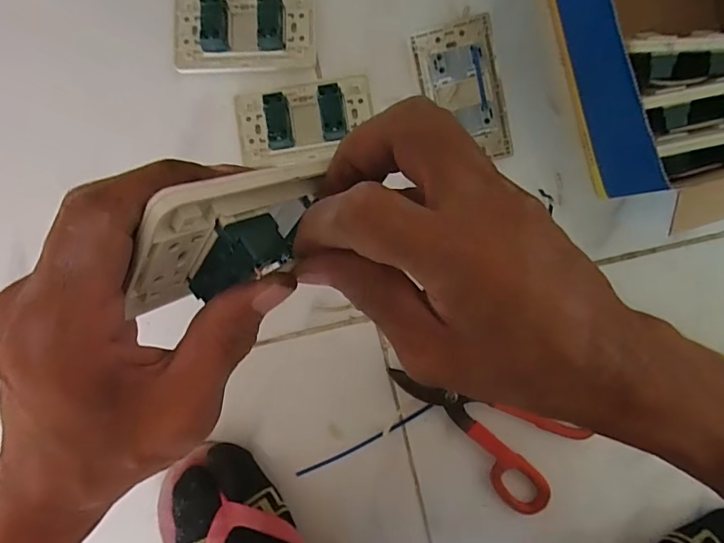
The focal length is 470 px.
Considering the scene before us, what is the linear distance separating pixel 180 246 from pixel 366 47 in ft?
1.00

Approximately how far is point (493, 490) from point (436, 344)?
13.00 inches

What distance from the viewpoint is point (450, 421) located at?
424 mm

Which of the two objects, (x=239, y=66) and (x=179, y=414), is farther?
(x=239, y=66)

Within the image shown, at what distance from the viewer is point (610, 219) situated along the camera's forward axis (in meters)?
0.41

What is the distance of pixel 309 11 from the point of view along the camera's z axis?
15.45 inches

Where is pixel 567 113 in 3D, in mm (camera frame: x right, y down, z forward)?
(174, -134, 397)

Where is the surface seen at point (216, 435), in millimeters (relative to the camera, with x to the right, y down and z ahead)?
(-133, 150, 426)

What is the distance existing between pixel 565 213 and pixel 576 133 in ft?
0.22

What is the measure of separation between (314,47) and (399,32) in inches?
2.87

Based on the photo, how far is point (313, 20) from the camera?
393 millimetres

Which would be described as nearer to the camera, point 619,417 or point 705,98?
point 619,417

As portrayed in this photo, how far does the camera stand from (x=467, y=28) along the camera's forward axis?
1.258 feet

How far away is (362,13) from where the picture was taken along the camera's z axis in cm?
39.3

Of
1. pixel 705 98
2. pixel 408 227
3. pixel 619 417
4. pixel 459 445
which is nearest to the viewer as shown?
pixel 408 227

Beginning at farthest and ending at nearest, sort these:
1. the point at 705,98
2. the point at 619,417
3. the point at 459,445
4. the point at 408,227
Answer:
the point at 459,445 > the point at 705,98 > the point at 619,417 > the point at 408,227

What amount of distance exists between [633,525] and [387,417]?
248mm

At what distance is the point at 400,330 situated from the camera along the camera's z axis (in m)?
0.17

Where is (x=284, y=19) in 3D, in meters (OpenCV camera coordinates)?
(-0.065, -0.210, 0.389)

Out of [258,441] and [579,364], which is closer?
[579,364]

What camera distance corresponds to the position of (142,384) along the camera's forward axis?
0.526ft

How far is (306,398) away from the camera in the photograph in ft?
1.42
